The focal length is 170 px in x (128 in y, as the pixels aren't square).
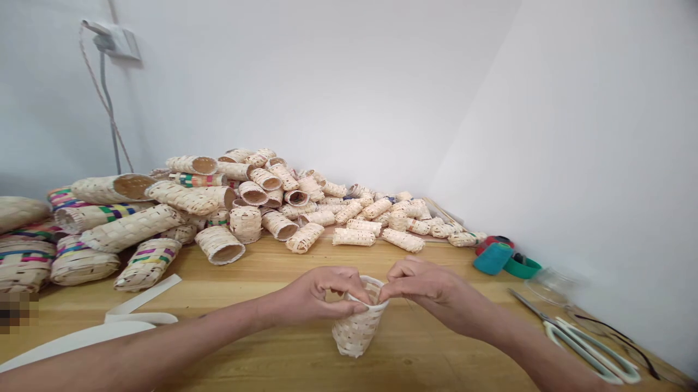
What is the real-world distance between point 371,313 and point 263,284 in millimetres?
216

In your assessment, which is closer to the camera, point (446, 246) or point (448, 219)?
point (446, 246)

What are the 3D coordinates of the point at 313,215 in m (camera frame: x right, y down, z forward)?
(-0.101, 0.076, 0.520)

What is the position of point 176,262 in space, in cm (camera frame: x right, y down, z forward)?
(-34.0, 17.4, 34.4)

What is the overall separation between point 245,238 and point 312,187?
10.73 inches

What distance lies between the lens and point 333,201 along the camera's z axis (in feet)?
2.222

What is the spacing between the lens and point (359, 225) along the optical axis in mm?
531

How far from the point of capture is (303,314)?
0.182 m

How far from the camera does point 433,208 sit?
2.427 feet

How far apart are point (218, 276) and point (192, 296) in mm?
46

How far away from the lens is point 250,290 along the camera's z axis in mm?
303

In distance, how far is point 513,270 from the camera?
45.6 cm

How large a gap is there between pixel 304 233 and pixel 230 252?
6.57 inches

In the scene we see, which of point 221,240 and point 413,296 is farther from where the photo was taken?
point 221,240

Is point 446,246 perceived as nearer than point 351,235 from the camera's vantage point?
No

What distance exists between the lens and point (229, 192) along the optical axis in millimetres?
470

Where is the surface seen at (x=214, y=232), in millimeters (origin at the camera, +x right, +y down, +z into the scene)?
(-284, 100, 369)

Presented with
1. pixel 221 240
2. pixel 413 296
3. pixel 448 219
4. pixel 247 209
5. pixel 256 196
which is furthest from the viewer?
pixel 448 219

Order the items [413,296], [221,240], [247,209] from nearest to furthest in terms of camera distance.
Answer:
[413,296], [221,240], [247,209]

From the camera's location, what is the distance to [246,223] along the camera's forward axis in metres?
0.389

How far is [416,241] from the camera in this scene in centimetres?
46.7

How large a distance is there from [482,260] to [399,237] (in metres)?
0.208

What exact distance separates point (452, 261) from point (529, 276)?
177 mm
